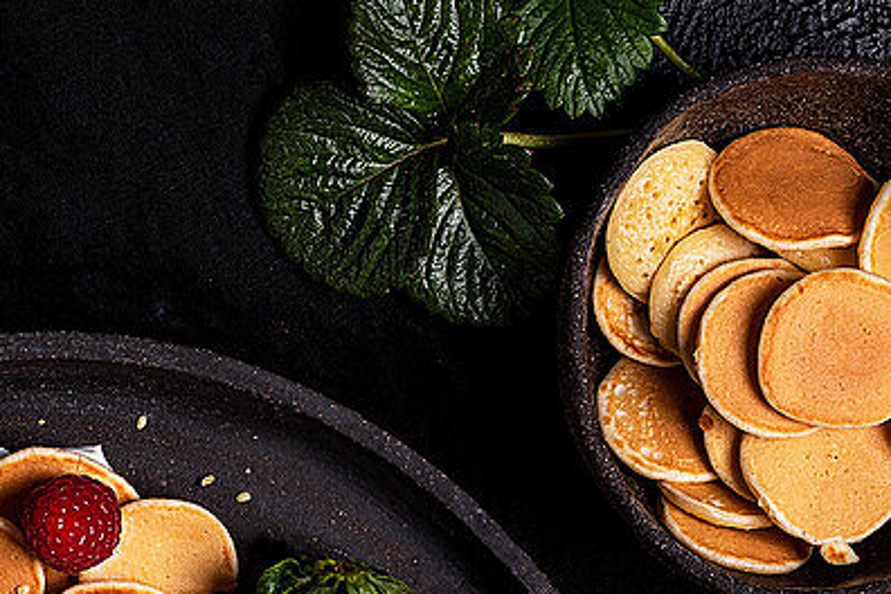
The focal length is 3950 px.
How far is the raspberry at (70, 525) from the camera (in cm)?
85.4
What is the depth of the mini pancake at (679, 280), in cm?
86.8
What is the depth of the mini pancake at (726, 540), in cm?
87.4
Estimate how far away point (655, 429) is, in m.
0.871
